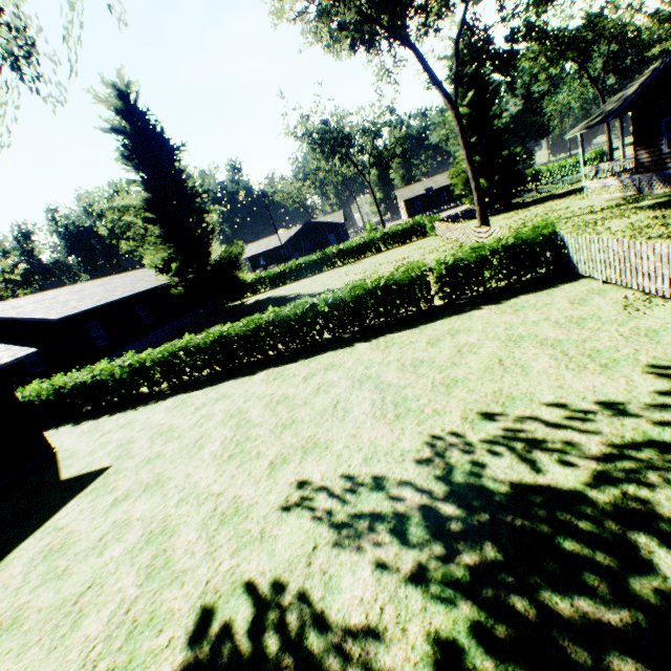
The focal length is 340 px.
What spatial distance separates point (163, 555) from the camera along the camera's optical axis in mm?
5656

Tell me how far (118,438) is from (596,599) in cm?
1273

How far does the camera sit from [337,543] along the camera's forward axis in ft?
15.5

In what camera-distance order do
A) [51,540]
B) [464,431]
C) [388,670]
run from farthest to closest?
[51,540] > [464,431] > [388,670]

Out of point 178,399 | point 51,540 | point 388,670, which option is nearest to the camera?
point 388,670

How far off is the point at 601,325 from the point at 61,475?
15220mm

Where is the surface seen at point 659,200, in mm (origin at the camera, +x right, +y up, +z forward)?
(15974, 6632, 16516)

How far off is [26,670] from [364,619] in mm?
4763

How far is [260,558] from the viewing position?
494 centimetres

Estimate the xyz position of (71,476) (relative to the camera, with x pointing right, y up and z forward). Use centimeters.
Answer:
(-768, -411, 977)

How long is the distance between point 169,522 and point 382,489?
4184 millimetres

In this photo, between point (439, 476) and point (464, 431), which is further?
point (464, 431)

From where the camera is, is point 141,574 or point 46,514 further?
point 46,514

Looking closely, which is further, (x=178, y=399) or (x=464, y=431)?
(x=178, y=399)

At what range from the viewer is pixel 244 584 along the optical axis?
4.62 m

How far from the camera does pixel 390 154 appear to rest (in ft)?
167

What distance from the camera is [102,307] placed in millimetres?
23547

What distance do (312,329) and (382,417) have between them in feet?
21.4

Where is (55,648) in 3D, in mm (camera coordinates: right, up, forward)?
(-3925, -4380, 4695)

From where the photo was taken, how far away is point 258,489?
21.1ft

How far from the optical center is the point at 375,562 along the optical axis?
14.1 ft

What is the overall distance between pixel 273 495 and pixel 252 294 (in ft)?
116

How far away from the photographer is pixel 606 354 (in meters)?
6.65
